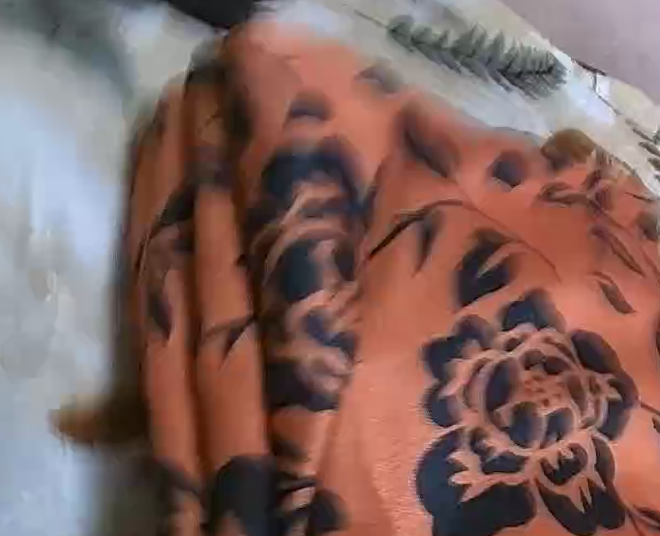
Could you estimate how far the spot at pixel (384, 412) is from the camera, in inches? Maybe 4.3 inches.
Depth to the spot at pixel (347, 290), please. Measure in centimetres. The camera is 11.9 centimetres from the spot at pixel (347, 290).
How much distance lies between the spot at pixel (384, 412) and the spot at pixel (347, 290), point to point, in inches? Best guess: 1.0 inches.
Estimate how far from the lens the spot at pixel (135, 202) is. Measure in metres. The spot at pixel (135, 202) sits about 0.156 metres away.
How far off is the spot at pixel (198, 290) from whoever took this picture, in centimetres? The spot at pixel (198, 290) sits about 12.1 centimetres away.
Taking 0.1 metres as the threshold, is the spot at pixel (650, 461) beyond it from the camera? yes
